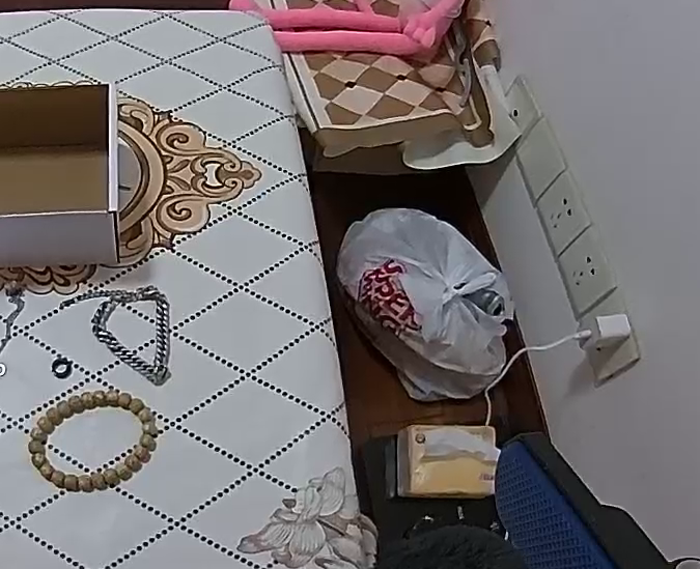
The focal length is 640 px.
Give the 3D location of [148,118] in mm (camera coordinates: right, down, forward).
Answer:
(-172, -145, 524)

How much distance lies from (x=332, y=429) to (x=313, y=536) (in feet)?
0.251

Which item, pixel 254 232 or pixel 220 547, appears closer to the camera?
pixel 220 547

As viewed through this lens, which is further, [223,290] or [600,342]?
[600,342]

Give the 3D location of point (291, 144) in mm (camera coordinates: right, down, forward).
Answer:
(-49, -122, 550)

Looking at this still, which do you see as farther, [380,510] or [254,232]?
[380,510]

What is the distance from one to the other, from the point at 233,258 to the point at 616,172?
50.9 cm

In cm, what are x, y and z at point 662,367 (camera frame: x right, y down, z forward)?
(37.2, 9.8, 68.9)

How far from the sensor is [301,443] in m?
0.431

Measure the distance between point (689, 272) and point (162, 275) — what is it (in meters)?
0.551

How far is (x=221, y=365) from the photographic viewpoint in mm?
441

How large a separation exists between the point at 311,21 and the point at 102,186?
602 millimetres

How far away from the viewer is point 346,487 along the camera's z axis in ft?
1.398

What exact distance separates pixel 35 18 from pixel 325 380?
0.456m

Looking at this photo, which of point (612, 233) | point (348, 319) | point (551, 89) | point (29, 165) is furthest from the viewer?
point (348, 319)

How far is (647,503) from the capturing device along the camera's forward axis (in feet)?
2.305

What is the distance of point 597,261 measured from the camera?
30.96 inches

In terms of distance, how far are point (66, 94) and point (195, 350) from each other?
0.721 feet

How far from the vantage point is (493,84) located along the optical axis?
937 millimetres

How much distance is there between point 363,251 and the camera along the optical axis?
93.3cm

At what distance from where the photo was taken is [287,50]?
0.936 meters

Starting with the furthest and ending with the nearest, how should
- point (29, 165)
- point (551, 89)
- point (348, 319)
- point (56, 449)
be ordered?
point (348, 319), point (551, 89), point (29, 165), point (56, 449)

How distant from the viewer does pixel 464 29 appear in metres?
0.964
